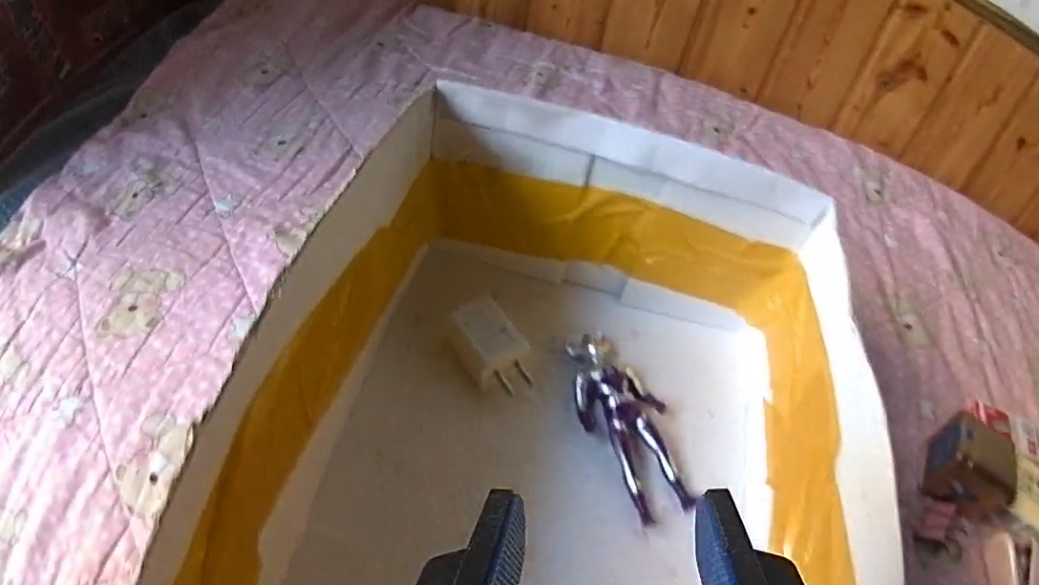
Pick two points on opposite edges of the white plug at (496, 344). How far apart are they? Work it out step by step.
Actual span ≈ 3.4 cm
Edges: (464, 366), (517, 330)
Span in the image = √((517 − 464)² + (366 − 330)²) = 64 px
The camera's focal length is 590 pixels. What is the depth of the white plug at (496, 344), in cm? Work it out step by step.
Distance from the camera = focal length × actual span ÷ span in the image = 590 × 3.4 ÷ 64 = 31.3 cm
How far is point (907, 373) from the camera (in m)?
0.402
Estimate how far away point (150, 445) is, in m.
0.244
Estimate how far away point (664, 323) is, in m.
0.373
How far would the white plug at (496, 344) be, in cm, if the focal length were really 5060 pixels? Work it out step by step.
Distance from the camera = focal length × actual span ÷ span in the image = 5060 × 3.4 ÷ 64 = 268.8 cm
